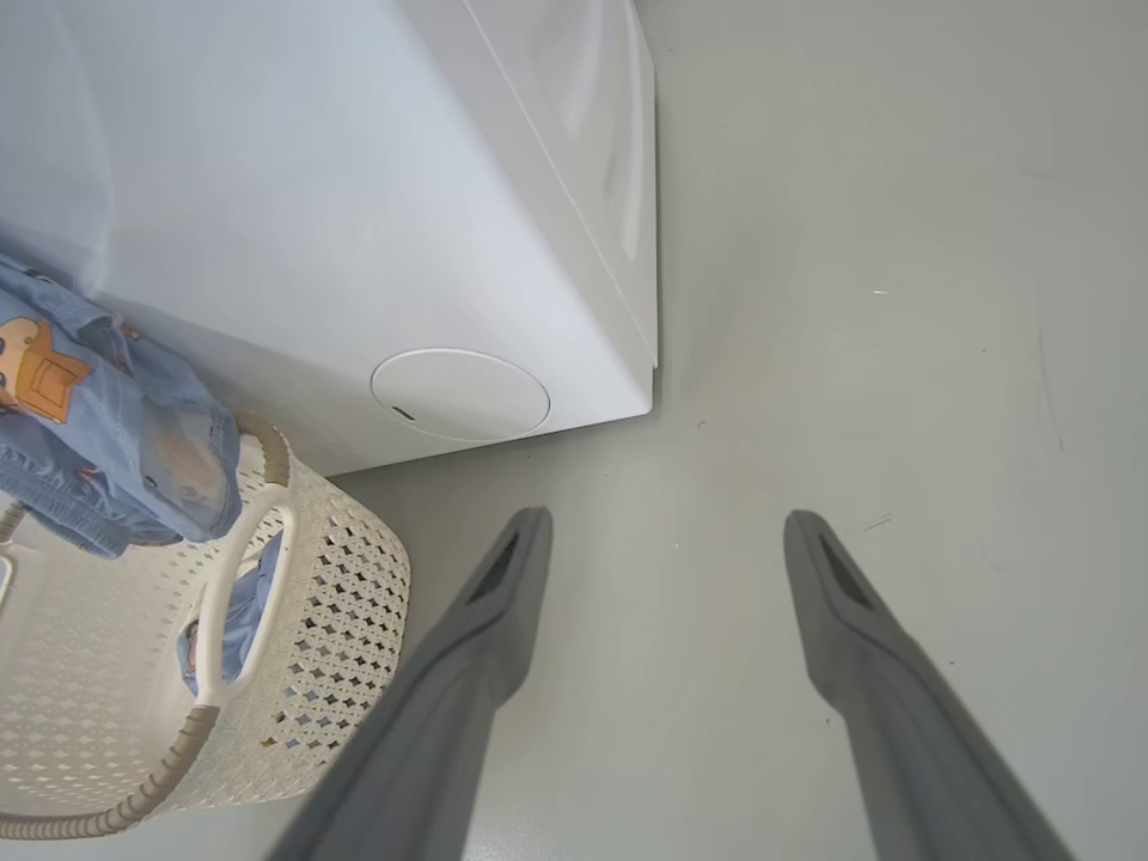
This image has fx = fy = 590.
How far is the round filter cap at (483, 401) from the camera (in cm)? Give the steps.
Physical size ≈ 10.9 cm
Endpoints: (372, 373), (550, 418)
Apparent size = sqrt((550 - 372)^2 + (418 - 373)^2) = 184 px
Depth = focal length * physical size / apparent size = 590 * 10.9 / 184 = 35.0 cm
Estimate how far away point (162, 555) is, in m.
0.460
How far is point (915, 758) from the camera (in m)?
0.062
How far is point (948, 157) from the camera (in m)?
0.421
